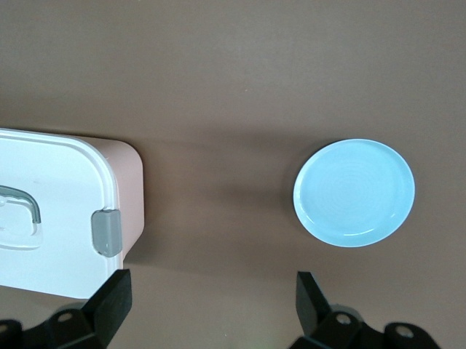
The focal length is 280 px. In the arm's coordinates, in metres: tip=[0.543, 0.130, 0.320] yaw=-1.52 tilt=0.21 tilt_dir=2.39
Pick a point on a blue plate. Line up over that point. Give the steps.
Blue plate: pixel (353, 194)
Where the gripper would land: (256, 160)
Error right in the picture: about 0.162 m
Error up in the picture: about -0.053 m
Picture right, in the arm's axes = (cos(yaw), sin(yaw)) = (cos(-1.52), sin(-1.52)) = (0.051, -0.999)
Picture up, in the arm's axes = (-sin(yaw), cos(yaw)) = (0.999, 0.051)
Move = error right * picture right + error up * picture up = 0.162 * (0.051, -0.999) + (-0.053) * (0.999, 0.051) = (-0.045, -0.165) m
New position = tip + move = (0.543, 0.130) + (-0.045, -0.165) = (0.498, -0.035) m
Length of the move = sqrt((-0.045)^2 + (-0.165)^2) = 0.171 m
Lined up to begin with (within 0.02 m)? 0.171 >= 0.02, so no
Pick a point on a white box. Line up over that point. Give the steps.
White box: pixel (71, 196)
Where the gripper would land: (256, 160)
Error right in the picture: about -0.228 m
Error up in the picture: about -0.017 m
Picture right, in the arm's axes = (cos(yaw), sin(yaw)) = (cos(-1.52), sin(-1.52)) = (0.051, -0.999)
Picture up, in the arm's axes = (-sin(yaw), cos(yaw)) = (0.999, 0.051)
Move = error right * picture right + error up * picture up = -0.228 * (0.051, -0.999) + (-0.017) * (0.999, 0.051) = (-0.029, 0.227) m
New position = tip + move = (0.543, 0.130) + (-0.029, 0.227) = (0.514, 0.357) m
Length of the move = sqrt((-0.029)^2 + 0.227^2) = 0.229 m
Lined up to begin with (within 0.02 m)? 0.229 >= 0.02, so no
